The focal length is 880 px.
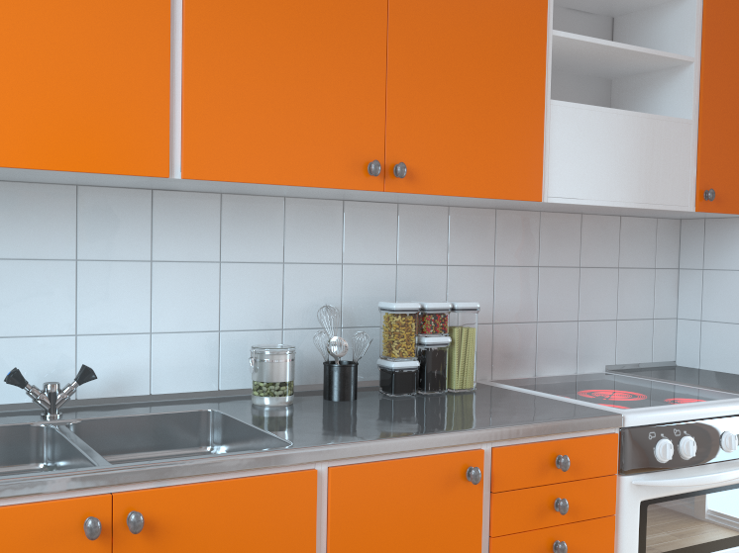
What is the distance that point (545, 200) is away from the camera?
2.48m

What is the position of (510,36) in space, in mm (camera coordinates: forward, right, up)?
(2384, 381, 649)

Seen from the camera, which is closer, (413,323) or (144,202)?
(144,202)

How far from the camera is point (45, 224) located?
2132 mm

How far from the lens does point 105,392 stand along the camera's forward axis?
87.2 inches

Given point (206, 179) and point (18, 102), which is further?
point (206, 179)

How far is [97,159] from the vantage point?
184 cm

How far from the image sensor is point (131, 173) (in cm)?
188

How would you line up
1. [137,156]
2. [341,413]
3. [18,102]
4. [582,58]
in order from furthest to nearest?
[582,58] > [341,413] > [137,156] > [18,102]

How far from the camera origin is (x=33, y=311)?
2123 millimetres

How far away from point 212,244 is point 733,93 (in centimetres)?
175

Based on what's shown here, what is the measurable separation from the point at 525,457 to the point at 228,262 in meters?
0.94

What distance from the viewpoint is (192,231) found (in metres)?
2.32

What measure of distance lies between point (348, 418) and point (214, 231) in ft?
2.12

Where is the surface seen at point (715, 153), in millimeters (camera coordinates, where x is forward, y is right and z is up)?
(2823, 1111, 394)

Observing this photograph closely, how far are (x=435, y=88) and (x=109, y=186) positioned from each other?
2.82ft

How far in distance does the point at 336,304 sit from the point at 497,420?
667mm

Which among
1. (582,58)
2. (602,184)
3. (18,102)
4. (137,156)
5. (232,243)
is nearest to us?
(18,102)

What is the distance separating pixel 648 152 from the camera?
106 inches

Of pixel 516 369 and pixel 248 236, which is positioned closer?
pixel 248 236

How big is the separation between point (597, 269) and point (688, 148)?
523 mm

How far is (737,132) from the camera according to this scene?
2.87m

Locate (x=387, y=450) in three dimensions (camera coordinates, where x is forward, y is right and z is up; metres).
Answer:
(1.86, 0.04, -0.37)
